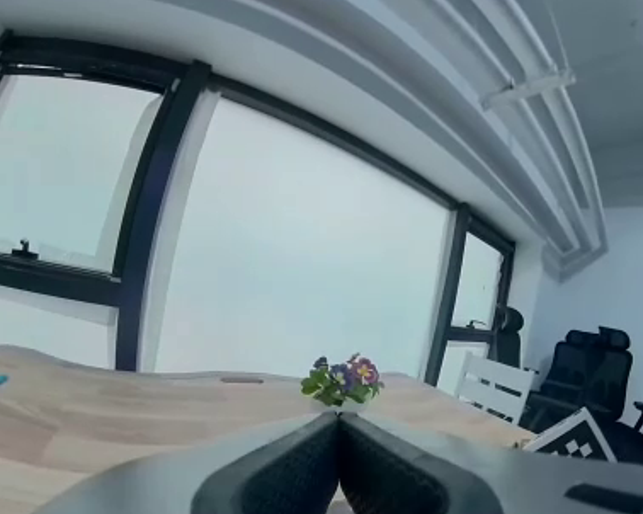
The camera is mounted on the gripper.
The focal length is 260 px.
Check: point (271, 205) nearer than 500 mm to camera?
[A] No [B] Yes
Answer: [A] No
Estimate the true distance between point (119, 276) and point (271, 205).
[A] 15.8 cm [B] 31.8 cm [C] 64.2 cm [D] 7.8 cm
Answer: [C] 64.2 cm
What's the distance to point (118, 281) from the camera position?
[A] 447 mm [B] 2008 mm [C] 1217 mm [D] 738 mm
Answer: [D] 738 mm
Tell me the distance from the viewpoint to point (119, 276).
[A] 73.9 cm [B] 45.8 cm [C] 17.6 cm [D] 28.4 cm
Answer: [A] 73.9 cm
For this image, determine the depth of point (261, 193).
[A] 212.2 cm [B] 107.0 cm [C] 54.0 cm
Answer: [B] 107.0 cm
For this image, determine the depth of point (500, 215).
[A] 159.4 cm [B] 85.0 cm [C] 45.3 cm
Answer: [A] 159.4 cm
